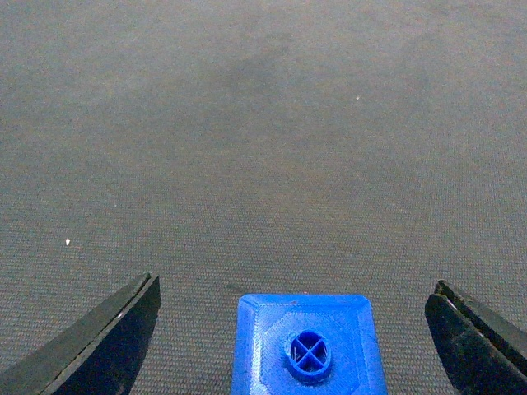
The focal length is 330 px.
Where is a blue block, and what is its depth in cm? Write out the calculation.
Location: (302, 345)
Opposite edges: (235, 344), (377, 344)
Size in pixels = 377 − 235 = 142 px
Actual size ≈ 4.4 cm
Depth = focal length × actual size / size in pixels = 330 × 4.4 / 142 = 10.2 cm
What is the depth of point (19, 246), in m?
0.216
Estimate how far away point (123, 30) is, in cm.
52.4
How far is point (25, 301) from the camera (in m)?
0.189
